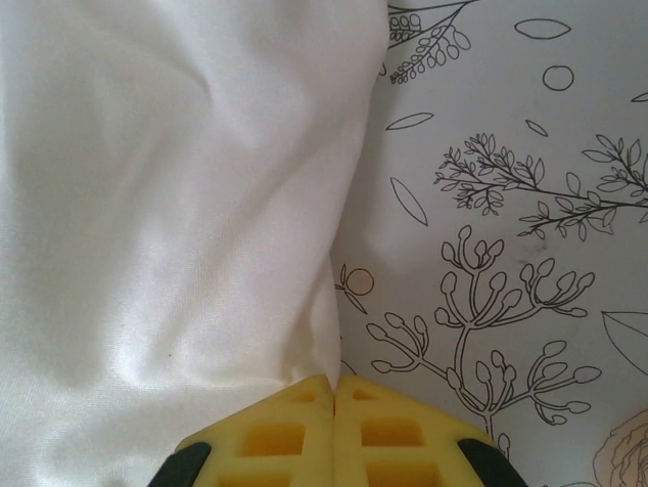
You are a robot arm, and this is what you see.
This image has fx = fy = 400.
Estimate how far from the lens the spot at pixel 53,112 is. Somewhere near 10.7 cm.
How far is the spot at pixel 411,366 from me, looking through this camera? 10.0 cm from the camera.
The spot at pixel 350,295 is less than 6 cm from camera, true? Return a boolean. False
